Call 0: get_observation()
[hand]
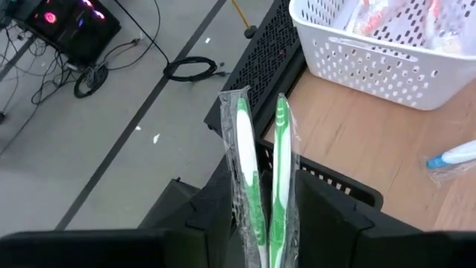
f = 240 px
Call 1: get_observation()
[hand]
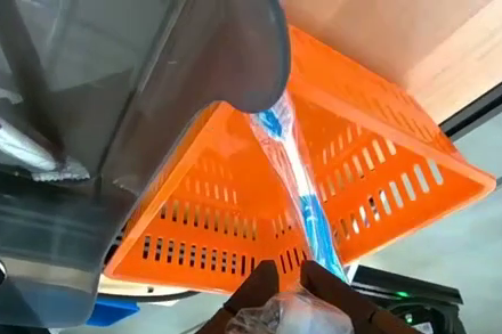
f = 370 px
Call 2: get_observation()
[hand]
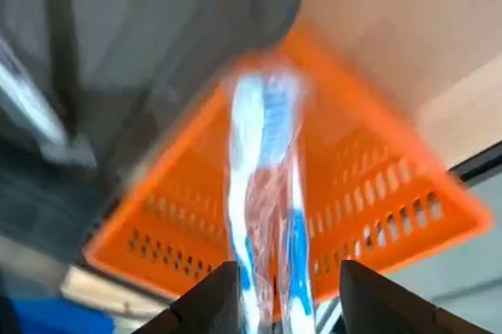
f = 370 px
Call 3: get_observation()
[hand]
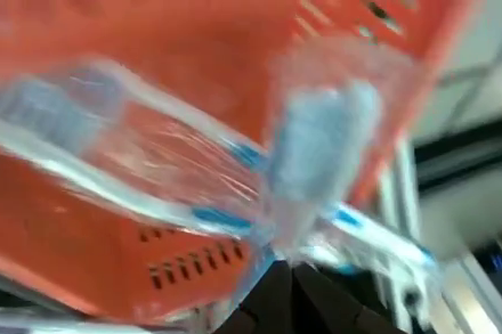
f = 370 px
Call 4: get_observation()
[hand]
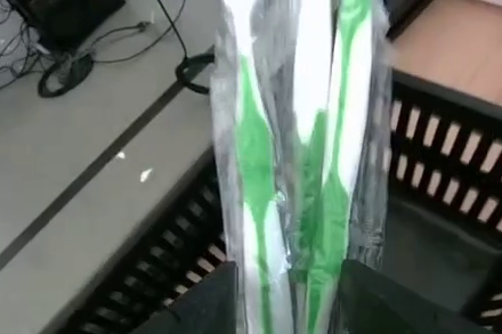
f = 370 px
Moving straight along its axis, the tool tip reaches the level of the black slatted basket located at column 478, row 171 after 22 millimeters.
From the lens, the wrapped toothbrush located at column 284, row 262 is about 107 millimeters away.
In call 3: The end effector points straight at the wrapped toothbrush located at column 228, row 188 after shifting 18 millimeters to the left and 20 millimeters up.
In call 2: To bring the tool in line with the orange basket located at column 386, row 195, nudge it right.
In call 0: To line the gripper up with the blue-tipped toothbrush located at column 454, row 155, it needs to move 160 millimeters to the right.
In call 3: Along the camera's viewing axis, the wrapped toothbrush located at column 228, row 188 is 120 millimeters out.
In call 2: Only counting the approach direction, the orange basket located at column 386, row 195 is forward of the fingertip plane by 76 millimeters.
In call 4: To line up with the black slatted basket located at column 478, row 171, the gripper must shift right.
